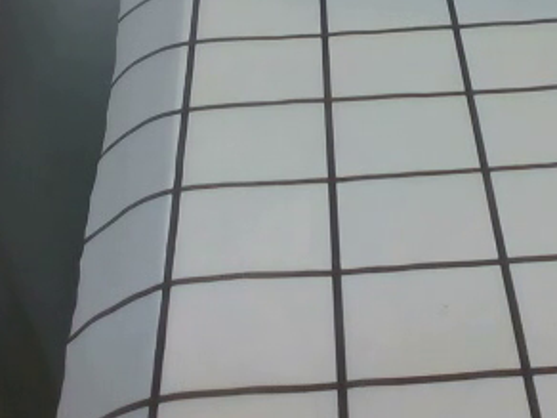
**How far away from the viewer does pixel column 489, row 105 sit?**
Approximately 0.397 m.

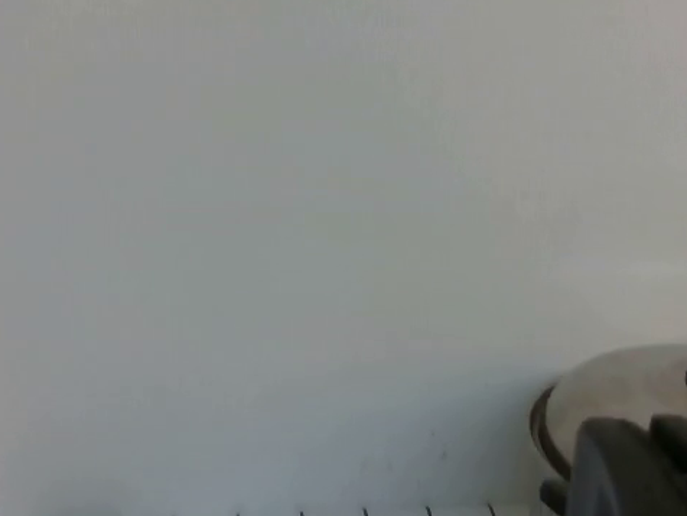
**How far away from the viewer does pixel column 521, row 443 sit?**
Approximately 0.686 m.

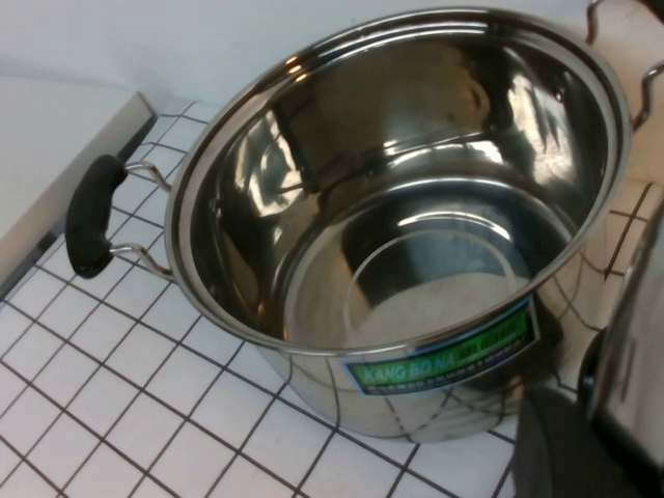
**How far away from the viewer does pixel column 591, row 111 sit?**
Approximately 0.322 m.

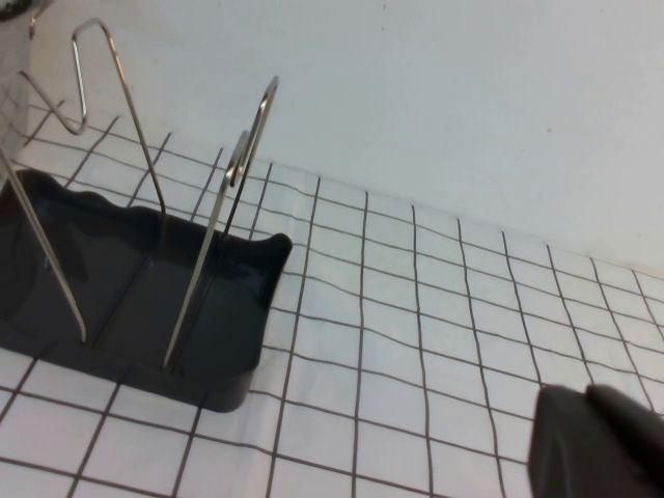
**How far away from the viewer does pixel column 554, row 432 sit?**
Approximately 0.104 m.

